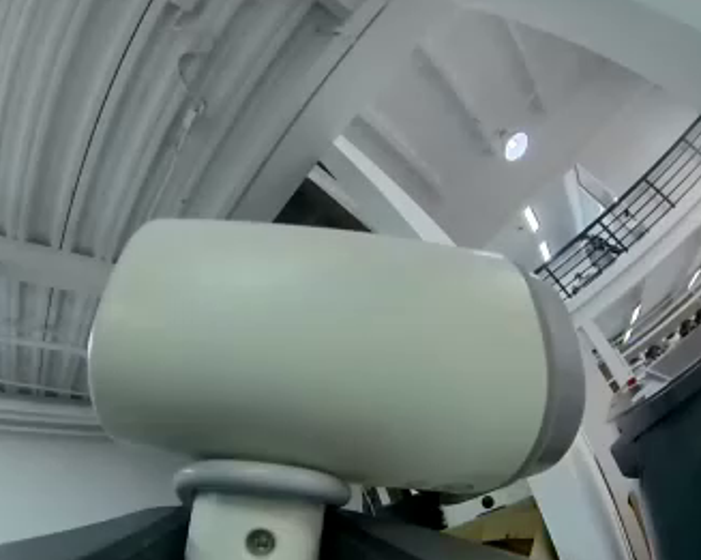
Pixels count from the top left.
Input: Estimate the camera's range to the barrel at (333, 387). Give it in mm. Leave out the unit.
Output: 63
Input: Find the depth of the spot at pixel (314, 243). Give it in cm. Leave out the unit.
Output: 8
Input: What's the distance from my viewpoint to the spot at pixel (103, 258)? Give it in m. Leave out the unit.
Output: 1.47
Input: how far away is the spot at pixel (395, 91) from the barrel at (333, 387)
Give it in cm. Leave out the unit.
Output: 371
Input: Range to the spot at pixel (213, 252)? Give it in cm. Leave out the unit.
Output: 7
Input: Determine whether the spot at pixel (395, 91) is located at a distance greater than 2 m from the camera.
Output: yes
